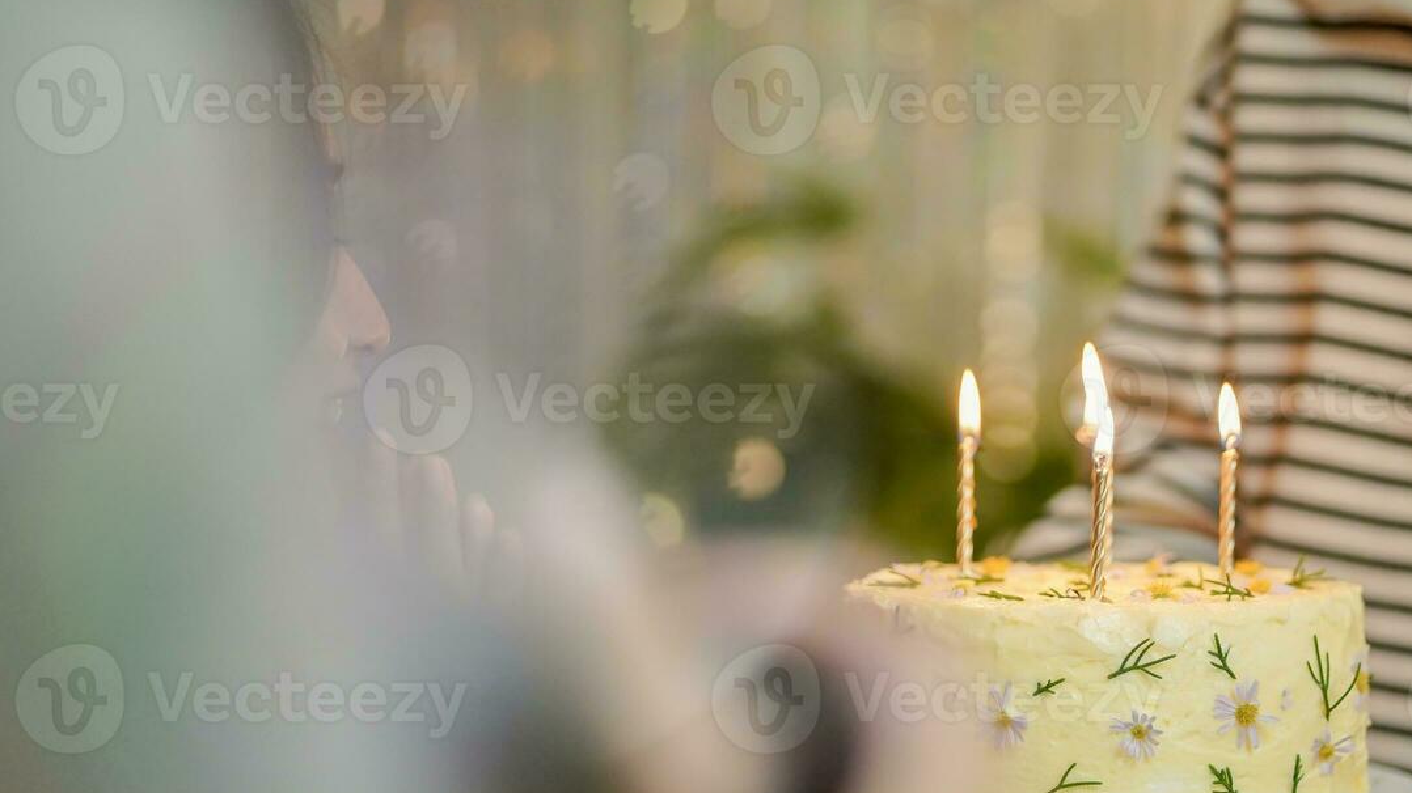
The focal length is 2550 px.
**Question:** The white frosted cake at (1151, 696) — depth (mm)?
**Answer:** That's 1034 mm.

